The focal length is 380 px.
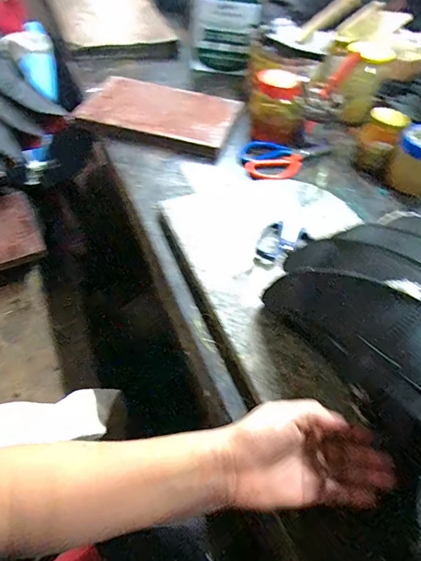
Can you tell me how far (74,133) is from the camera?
0.810 metres

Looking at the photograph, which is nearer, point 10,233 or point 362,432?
point 362,432

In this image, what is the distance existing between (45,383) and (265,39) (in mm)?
769

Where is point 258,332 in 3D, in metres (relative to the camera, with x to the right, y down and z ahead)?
(0.055, 0.060, 0.435)

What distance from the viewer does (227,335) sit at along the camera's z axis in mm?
431

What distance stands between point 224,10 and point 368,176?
0.471 meters

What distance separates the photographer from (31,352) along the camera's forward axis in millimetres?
710

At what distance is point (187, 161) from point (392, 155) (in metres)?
0.346

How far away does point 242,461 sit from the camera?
295 mm

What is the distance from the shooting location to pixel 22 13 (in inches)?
36.72

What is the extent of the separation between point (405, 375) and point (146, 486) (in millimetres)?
215

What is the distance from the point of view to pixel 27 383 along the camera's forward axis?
67.1cm

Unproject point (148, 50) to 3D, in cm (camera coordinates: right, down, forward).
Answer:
(-14.9, -55.1, 91.5)

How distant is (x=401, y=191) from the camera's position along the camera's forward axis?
0.651 metres

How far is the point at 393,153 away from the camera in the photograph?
63.2 centimetres

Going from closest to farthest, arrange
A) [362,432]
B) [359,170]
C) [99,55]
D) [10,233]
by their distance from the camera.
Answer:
[362,432], [359,170], [10,233], [99,55]

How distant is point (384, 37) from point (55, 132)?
88.8 cm

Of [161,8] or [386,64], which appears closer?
[386,64]

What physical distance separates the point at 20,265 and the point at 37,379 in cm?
23.5

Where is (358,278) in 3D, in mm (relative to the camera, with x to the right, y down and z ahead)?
(130, -1, 334)

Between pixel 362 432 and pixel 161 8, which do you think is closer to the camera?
pixel 362 432

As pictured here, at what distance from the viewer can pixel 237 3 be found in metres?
0.790

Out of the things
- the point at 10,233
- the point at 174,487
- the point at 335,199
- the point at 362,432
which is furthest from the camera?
the point at 10,233
